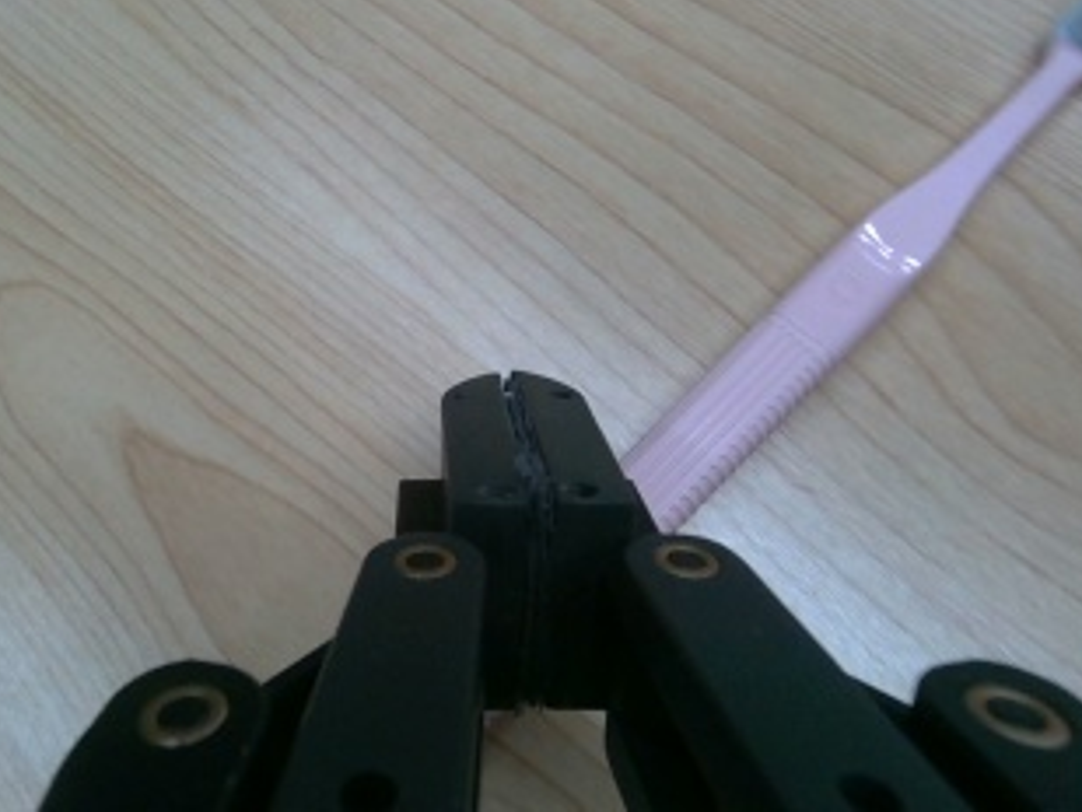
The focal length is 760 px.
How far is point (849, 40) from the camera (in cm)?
14.0
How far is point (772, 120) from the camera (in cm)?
13.6
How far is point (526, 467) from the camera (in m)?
0.08
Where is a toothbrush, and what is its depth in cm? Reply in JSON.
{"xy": [824, 313], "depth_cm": 12.3}
